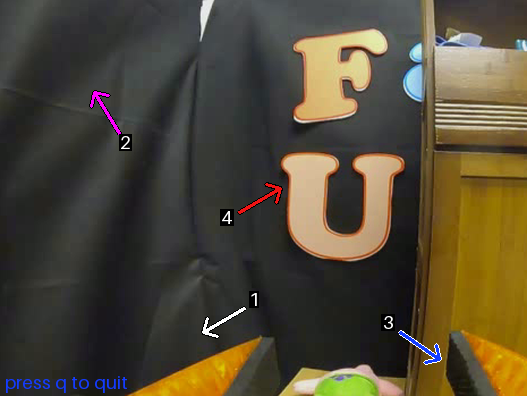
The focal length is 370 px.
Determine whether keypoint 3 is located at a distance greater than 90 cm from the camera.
no
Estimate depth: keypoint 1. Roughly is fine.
In camera coordinates, keypoint 1 has a depth of 98 cm.
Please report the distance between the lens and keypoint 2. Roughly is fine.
In this image, the depth of keypoint 2 is roughly 72 cm.
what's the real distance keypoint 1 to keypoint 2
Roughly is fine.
The straight-line distance between keypoint 1 and keypoint 2 is 75 cm.
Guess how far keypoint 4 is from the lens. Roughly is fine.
Keypoint 4 is at a depth of 106 cm.
